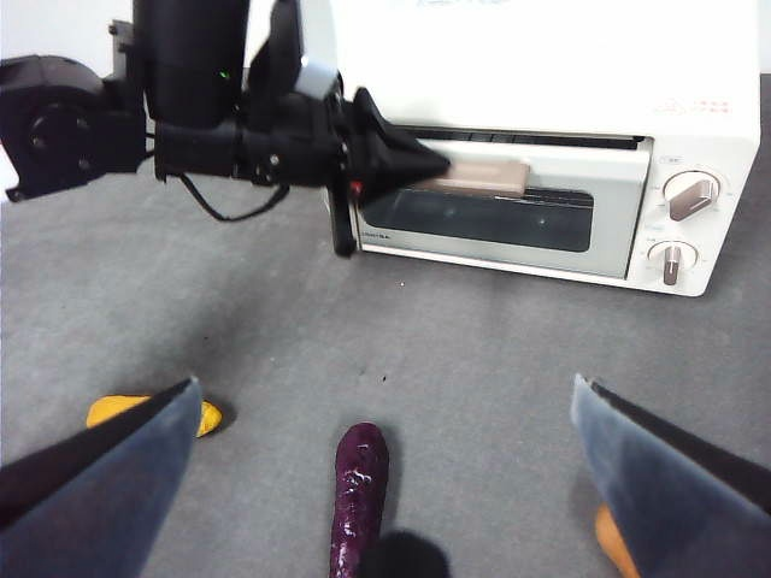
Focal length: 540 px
Question: Suppose the handle near [483, 182] slid a tiny bit right within the picture. Would its on-screen distance from the eggplant near [359, 494] grow?
Answer: Yes.

Question: In a mirrored, selfie-style preview of this shot, which way from the eggplant near [359, 494] is the handle near [483, 182]: right or left?
Answer: Left.

